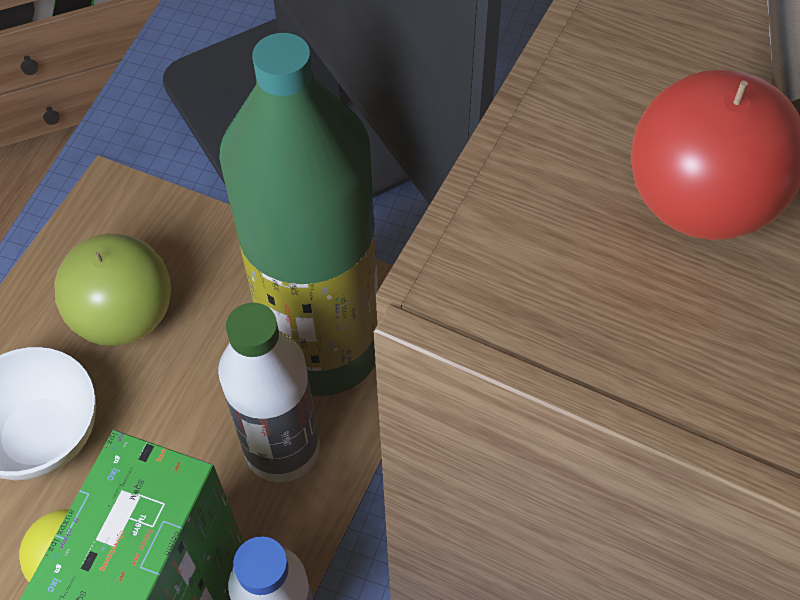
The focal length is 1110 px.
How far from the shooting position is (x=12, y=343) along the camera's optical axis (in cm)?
84.7

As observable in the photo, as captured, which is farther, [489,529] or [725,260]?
[489,529]

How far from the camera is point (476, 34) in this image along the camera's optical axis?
554 millimetres

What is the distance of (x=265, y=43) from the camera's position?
58.2cm

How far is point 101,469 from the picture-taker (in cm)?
61.4

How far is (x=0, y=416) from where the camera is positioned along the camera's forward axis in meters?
0.806

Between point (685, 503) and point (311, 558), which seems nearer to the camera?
point (685, 503)

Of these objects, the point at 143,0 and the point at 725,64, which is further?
the point at 143,0

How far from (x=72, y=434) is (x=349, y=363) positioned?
20.8 cm

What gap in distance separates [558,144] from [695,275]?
0.083 m

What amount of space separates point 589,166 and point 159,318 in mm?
445

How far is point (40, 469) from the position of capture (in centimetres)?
74.8

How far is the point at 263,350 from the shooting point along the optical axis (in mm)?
649

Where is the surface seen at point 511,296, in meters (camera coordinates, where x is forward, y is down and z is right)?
(0.431, -0.001, 0.043)

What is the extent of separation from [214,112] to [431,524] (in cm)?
50.5

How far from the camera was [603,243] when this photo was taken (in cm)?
44.4

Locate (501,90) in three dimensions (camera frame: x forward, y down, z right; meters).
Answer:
(0.486, -0.092, 0.045)
